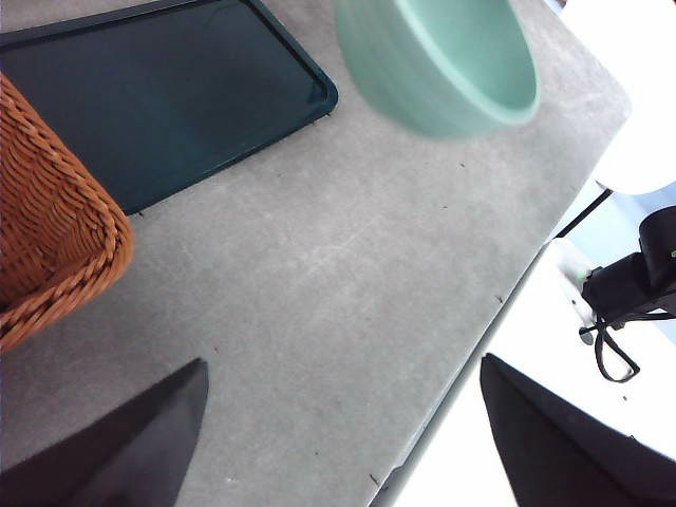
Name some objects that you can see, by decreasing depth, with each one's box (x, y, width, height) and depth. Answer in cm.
- dark green tray: [0, 0, 338, 213], 38.6 cm
- brown wicker basket: [0, 74, 134, 278], 28.0 cm

